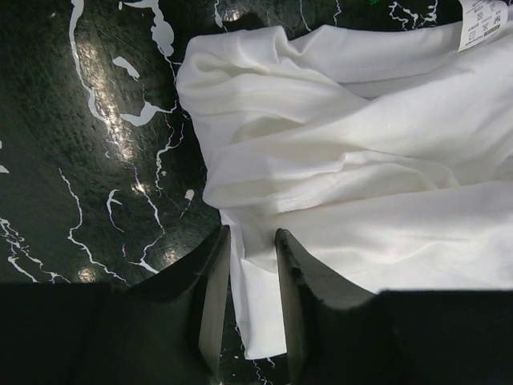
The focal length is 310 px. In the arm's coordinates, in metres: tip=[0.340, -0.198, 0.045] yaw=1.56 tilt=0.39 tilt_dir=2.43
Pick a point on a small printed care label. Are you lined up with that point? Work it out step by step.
Small printed care label: pixel (485, 16)
Where the gripper would land: (250, 227)
Error right in the image ≈ 0.105 m
Error up in the image ≈ 0.091 m
Image right, in the arm's axes = (cos(yaw), sin(yaw)) = (cos(1.56), sin(1.56)) = (0.011, 1.000)
Image up, in the arm's axes = (-sin(yaw), cos(yaw)) = (-1.000, 0.011)
Move = error right × image right + error up × image up = 0.105 × (0.011, 1.000) + 0.091 × (-1.000, 0.011) = (-0.090, 0.106) m
Target = tip + move = (0.340, -0.198) + (-0.090, 0.106) = (0.250, -0.092) m
Length of the move = √((-0.090)² + 0.106²) = 0.139 m
Lined up (within 0.02 m)? 0.139 ≥ 0.02, so no
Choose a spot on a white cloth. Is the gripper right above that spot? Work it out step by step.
White cloth: pixel (362, 142)
Where the gripper would land: (250, 227)
Error right in the image ≈ 0.055 m
Error up in the image ≈ 0.039 m
Image right, in the arm's axes = (cos(yaw), sin(yaw)) = (cos(1.56), sin(1.56)) = (0.011, 1.000)
Image up, in the arm's axes = (-sin(yaw), cos(yaw)) = (-1.000, 0.011)
Move = error right × image right + error up × image up = 0.055 × (0.011, 1.000) + 0.039 × (-1.000, 0.011) = (-0.038, 0.055) m
Target = tip + move = (0.340, -0.198) + (-0.038, 0.055) = (0.302, -0.143) m
Length of the move = √((-0.038)² + 0.055²) = 0.067 m
Lined up (within 0.02 m)? 0.067 ≥ 0.02, so no
